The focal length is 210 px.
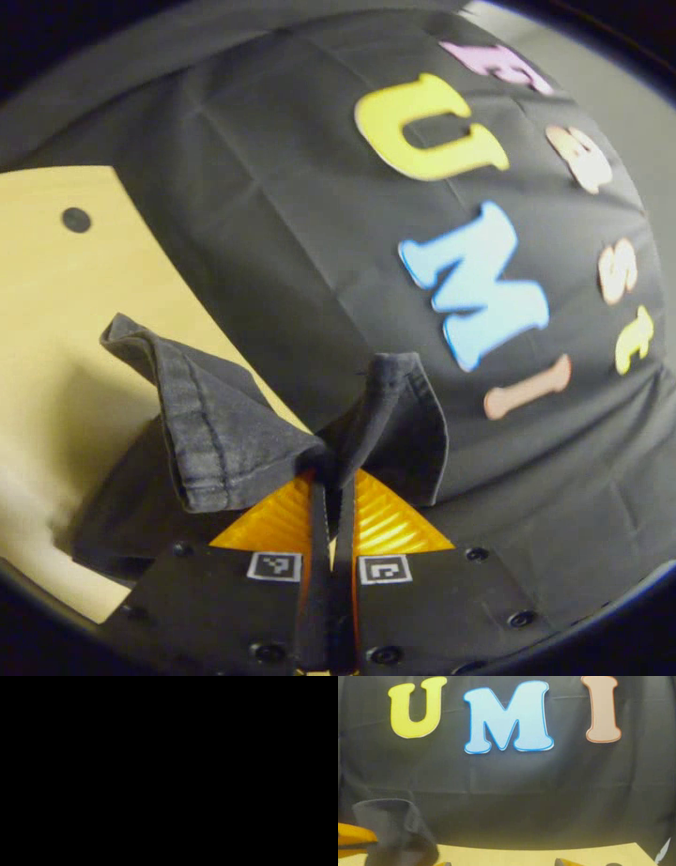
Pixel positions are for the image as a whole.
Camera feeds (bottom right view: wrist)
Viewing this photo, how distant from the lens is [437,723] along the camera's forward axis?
2.540 ft

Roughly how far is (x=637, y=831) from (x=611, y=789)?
26.3 centimetres

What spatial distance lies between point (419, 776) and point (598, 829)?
0.780m

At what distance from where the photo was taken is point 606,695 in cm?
67.1

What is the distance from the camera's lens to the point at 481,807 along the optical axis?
76.8 centimetres

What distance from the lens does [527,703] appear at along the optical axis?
2.298 ft

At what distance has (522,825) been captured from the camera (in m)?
0.752

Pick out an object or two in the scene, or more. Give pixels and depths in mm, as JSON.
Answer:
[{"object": "wooden table", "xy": [537, 864], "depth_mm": 528}]

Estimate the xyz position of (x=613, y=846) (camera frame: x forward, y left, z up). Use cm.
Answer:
(58.7, -36.8, -29.4)

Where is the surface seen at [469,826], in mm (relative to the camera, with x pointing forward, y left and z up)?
(783, 150, -253)

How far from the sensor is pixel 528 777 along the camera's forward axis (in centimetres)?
72.5

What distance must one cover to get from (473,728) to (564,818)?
51.7 cm

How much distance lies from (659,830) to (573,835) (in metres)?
0.409

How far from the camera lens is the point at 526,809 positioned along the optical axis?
0.743 meters

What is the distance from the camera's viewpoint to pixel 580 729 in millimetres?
693
